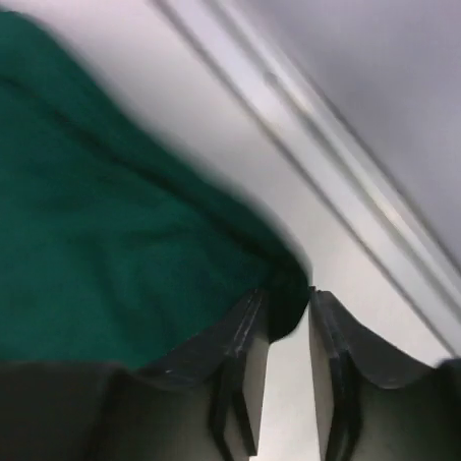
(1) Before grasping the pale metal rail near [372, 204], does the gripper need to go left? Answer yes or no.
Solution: No
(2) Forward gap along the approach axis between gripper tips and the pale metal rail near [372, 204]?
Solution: 14.2 centimeters
